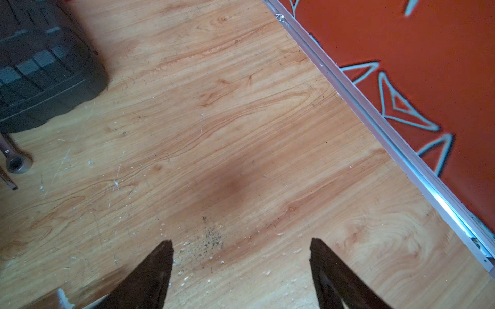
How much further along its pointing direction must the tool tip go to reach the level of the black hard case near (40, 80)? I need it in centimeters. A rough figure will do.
approx. 13 cm

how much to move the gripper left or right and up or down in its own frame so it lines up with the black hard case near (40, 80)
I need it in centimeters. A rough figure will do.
left 21 cm and up 7 cm

